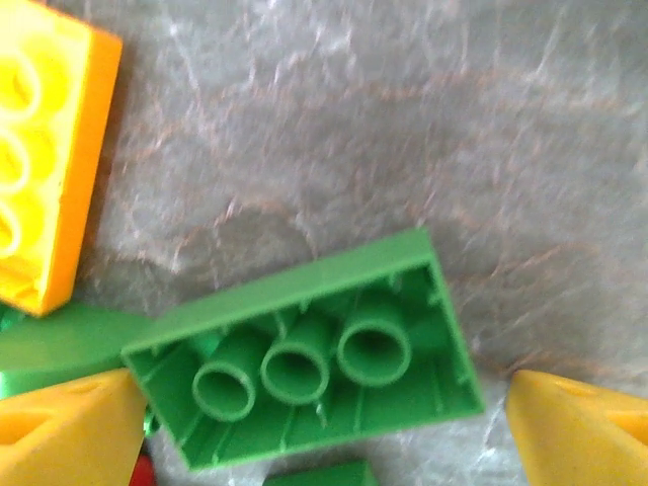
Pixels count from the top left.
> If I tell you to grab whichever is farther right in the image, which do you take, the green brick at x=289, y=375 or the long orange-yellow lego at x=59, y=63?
the green brick
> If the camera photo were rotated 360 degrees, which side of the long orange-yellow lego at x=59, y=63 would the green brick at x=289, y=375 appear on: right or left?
right
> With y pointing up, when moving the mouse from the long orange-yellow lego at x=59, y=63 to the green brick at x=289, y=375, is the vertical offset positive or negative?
negative
